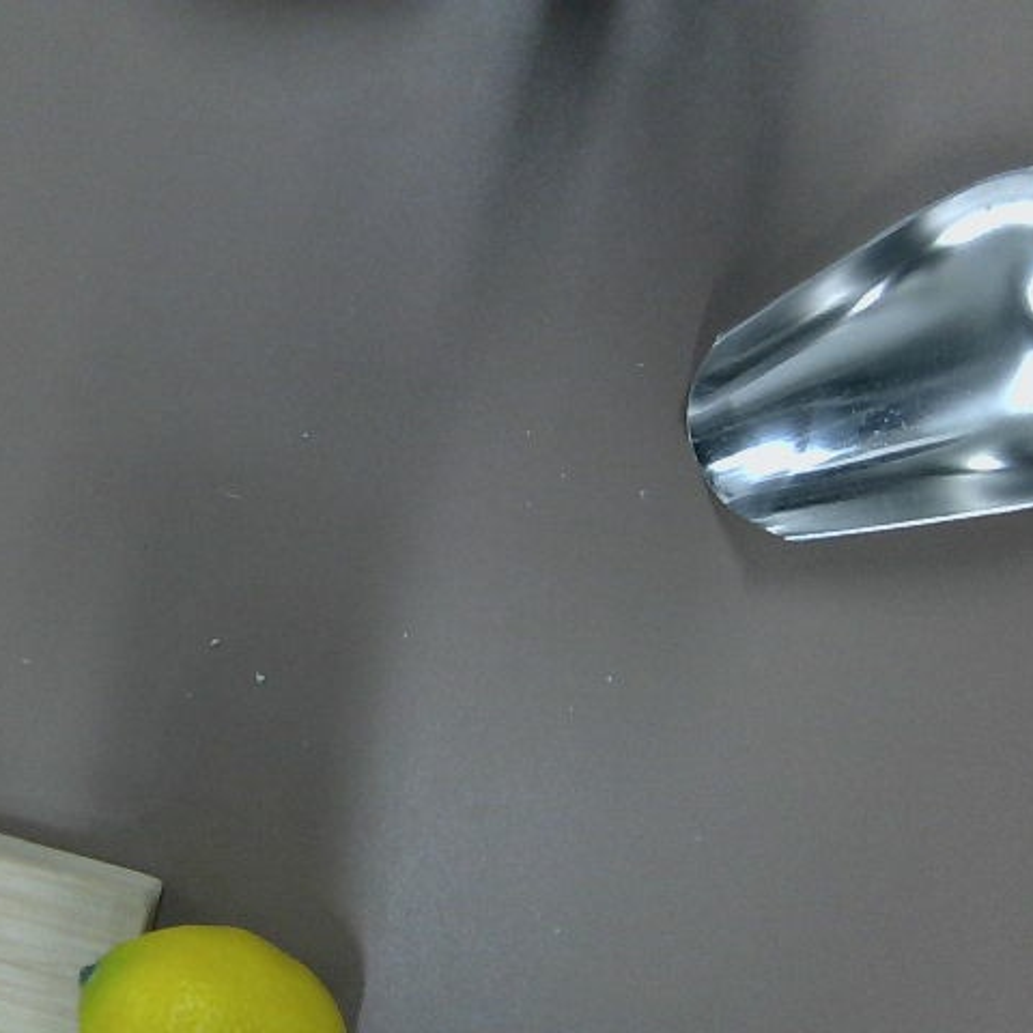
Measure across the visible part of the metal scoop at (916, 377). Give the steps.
True span ≈ 9.2 cm
Endpoints: (893, 225), (938, 521)
Span in the image = √((938 - 893)² + (521 - 225)²) = 299 px
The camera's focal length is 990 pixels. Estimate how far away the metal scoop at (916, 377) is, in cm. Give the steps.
Depth = focal length · true span / span in the image = 990 · 9.2 / 299 = 30.5 cm
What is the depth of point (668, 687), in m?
0.34
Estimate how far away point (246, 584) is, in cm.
33.9
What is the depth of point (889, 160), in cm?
33.4
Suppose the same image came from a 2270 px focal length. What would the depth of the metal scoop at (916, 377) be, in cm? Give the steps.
Depth = focal length · true span / span in the image = 2270 · 9.2 / 299 = 69.8 cm
